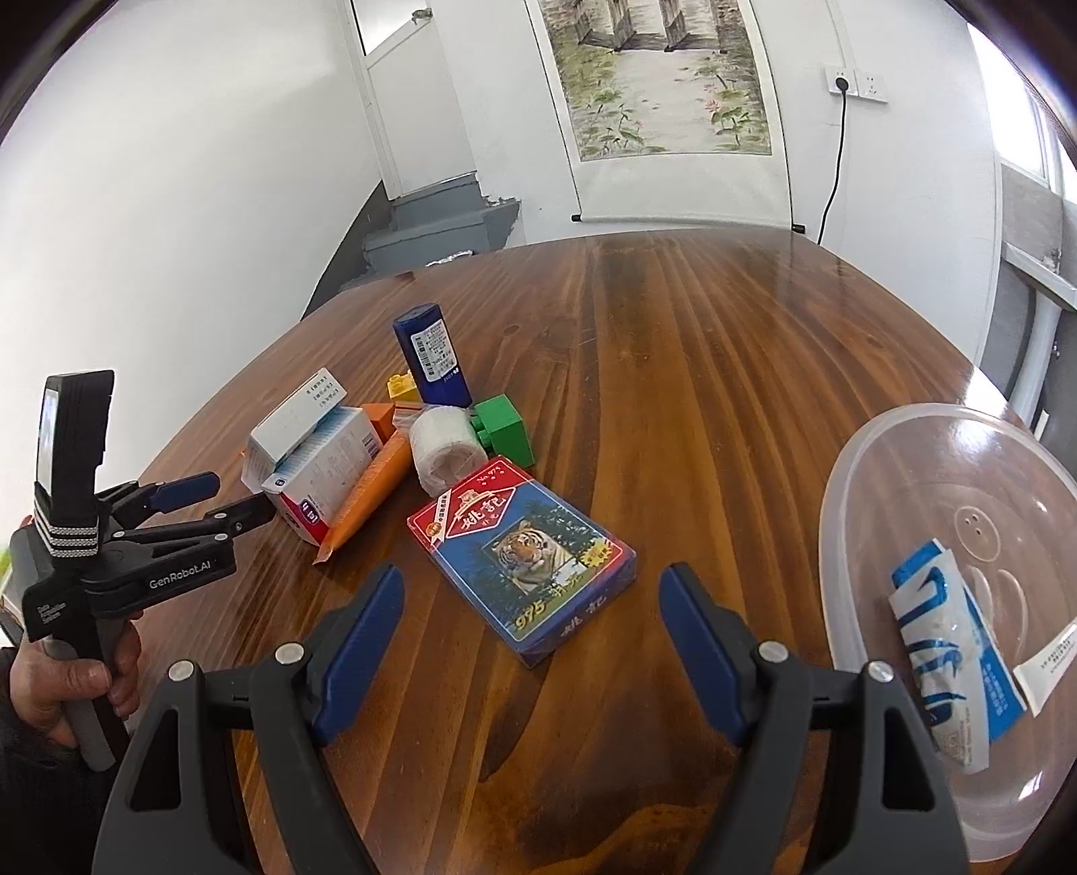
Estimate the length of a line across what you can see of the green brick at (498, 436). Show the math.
Physical size ≈ 2.4 cm
Edge pixels: (482, 444), (525, 426)
Size in the image = √((525 - 482)² + (444 - 426)²) = 47 px
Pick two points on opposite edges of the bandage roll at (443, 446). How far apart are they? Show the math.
Physical size ≈ 3.5 cm
Edge pixels: (413, 460), (475, 433)
Size in the image = √((475 - 413)² + (460 - 433)²) = 68 px
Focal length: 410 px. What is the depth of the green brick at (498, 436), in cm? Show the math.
Distance from the camera = focal length × physical size / size in the image = 410 × 2.4 / 47 = 20.9 cm
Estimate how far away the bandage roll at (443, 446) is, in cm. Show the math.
Distance from the camera = focal length × physical size / size in the image = 410 × 3.5 / 68 = 21.1 cm
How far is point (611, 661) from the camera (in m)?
0.14
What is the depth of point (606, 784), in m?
0.10
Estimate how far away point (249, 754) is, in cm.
12.1
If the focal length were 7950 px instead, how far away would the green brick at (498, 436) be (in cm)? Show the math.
Distance from the camera = focal length × physical size / size in the image = 7950 × 2.4 / 47 = 406.0 cm
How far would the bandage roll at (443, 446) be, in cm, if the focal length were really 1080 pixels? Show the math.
Distance from the camera = focal length × physical size / size in the image = 1080 × 3.5 / 68 = 55.6 cm
